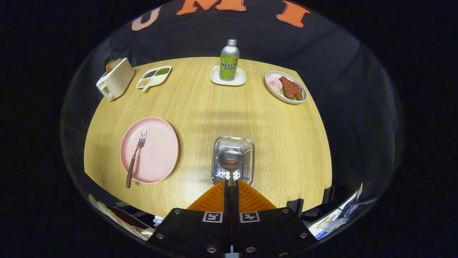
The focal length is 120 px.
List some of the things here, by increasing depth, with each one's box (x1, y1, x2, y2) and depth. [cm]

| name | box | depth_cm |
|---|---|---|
| pink plate | [120, 117, 178, 183] | 25.0 |
| fork with brown handle | [126, 130, 147, 188] | 26.6 |
| green melon soda bottle | [219, 39, 240, 81] | 27.8 |
| white divided dish | [136, 66, 172, 91] | 35.5 |
| cooked meat | [279, 76, 303, 100] | 38.6 |
| white divided dish | [210, 66, 246, 86] | 40.5 |

